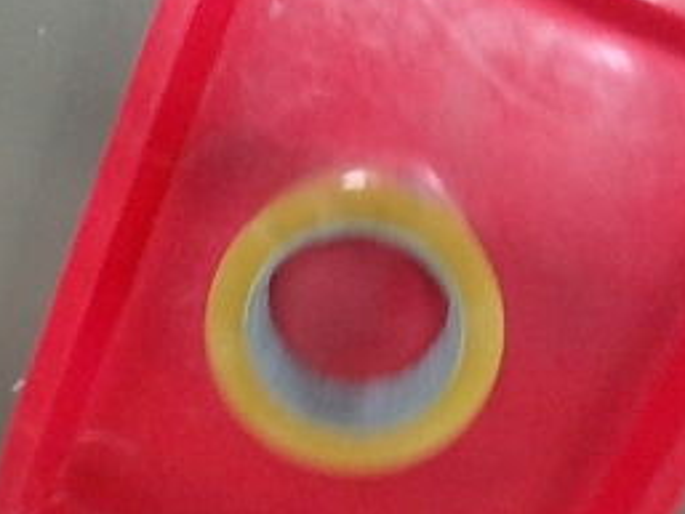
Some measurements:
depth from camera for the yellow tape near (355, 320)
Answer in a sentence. The camera's distance to the yellow tape near (355, 320) comes out to 43.7cm.
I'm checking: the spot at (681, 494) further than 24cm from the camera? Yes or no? yes
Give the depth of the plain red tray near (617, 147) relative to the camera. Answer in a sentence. In this image, the depth of the plain red tray near (617, 147) is roughly 41.5cm.
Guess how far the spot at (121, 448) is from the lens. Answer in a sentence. The photo places the spot at (121, 448) at a depth of 45.8cm.
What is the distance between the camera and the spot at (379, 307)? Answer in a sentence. The camera's distance to the spot at (379, 307) comes out to 43.6cm.
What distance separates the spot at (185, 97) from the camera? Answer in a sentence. From the lens, the spot at (185, 97) is about 40.8cm away.
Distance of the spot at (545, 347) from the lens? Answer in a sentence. The camera is separated from the spot at (545, 347) by 43.7cm.
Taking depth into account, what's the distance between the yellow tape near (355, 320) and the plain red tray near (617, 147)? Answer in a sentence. In the real scene, the yellow tape near (355, 320) and the plain red tray near (617, 147) are separated by 12.6cm, point to point.
